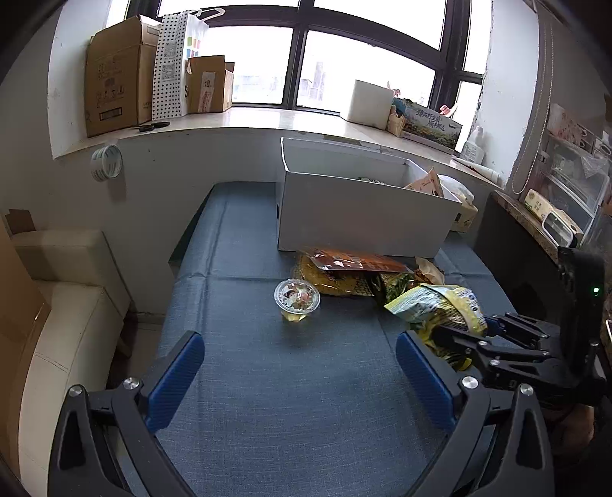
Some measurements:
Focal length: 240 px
please estimate depth for the spot at pixel (428, 233)
a) 6.9 inches b) 13.5 inches c) 3.5 inches d) 1.8 inches
b) 13.5 inches
What's the straight distance from the spot at pixel (110, 216) over to the spot at pixel (437, 148)?
a) 87.9 inches b) 46.7 inches
b) 46.7 inches
I want to know how far the spot at pixel (293, 91) is from the camera.
a) 31.2 inches b) 75.7 inches c) 48.6 inches
a) 31.2 inches
